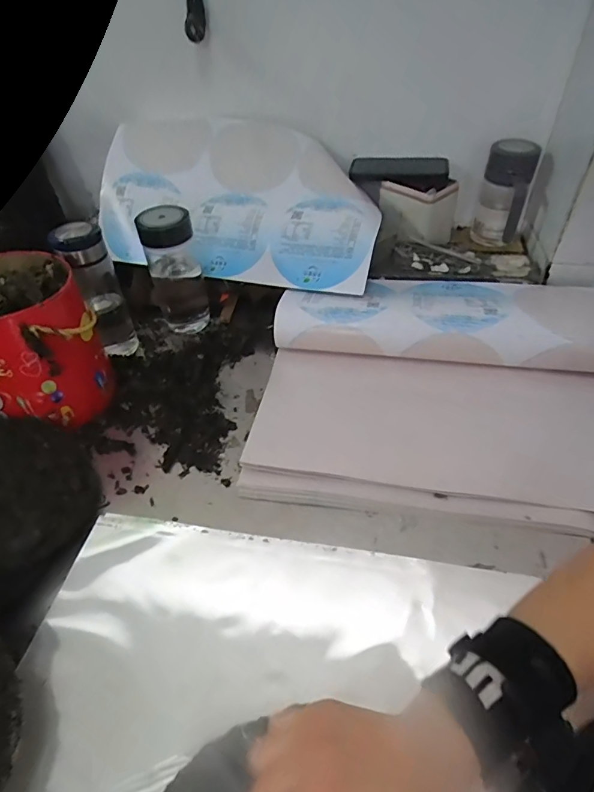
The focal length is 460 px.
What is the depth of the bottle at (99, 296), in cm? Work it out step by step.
Opposite edges: (66, 223), (134, 353)
Real size ~ 21.1 cm
Size in pixels = sqrt((134 - 66)**2 + (353 - 223)**2) = 147 px
Distance = focal length * real size / size in pixels = 460 * 21.1 / 147 = 66.0 cm
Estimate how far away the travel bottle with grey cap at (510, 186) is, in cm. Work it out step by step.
Opposite edges: (519, 138), (487, 246)
Real size ~ 19.8 cm
Size in pixels = sqrt((519 - 487)**2 + (246 - 138)**2) = 113 px
Distance = focal length * real size / size in pixels = 460 * 19.8 / 113 = 80.6 cm
